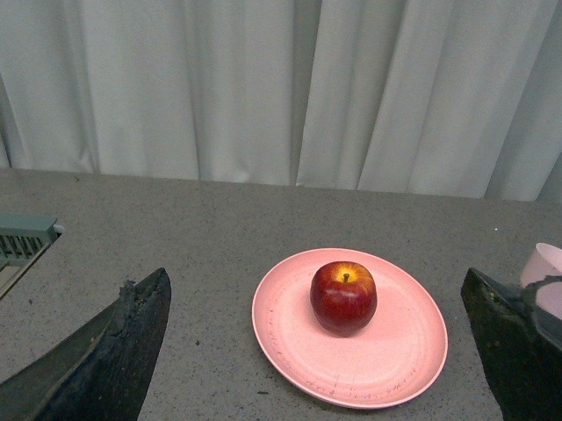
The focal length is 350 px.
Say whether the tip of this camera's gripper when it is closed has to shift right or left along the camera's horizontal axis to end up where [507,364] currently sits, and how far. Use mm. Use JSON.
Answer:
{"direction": "right", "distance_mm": 43}

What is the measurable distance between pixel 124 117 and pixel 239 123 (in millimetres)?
217

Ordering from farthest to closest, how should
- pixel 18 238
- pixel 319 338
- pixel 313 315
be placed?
pixel 18 238 → pixel 313 315 → pixel 319 338

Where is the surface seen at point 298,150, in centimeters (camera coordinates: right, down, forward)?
(3.5, -12.9, 69.3)

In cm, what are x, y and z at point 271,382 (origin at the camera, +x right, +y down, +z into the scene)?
(-0.9, 17.5, 36.6)

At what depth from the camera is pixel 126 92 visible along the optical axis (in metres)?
0.63

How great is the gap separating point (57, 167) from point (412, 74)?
2.341 feet

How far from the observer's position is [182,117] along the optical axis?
652mm

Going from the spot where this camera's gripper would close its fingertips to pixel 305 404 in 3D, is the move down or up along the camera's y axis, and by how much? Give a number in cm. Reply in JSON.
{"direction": "down", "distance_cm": 17.1}

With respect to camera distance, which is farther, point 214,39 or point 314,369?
point 214,39

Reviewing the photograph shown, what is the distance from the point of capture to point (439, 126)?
64.9 cm

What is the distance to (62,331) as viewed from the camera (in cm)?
40.7

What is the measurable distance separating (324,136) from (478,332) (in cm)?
59.4

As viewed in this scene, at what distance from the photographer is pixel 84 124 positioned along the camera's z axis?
69.1 cm

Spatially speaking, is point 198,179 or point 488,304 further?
point 198,179

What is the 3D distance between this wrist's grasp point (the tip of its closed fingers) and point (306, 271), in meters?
0.39

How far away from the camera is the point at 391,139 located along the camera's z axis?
653mm

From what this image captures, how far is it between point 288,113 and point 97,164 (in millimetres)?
418

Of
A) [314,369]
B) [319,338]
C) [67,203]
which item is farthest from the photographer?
[67,203]

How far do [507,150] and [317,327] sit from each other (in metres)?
0.56

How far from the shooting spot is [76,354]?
0.216ft

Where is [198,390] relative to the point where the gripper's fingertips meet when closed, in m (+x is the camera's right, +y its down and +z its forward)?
(-0.094, 0.160, 0.253)

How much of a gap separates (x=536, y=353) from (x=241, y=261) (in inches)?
18.27

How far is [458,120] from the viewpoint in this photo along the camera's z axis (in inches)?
24.98

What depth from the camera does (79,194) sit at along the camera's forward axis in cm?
65.6

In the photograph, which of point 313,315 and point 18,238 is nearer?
point 313,315

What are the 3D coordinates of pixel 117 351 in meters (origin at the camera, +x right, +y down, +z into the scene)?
(-0.034, 0.028, 0.072)
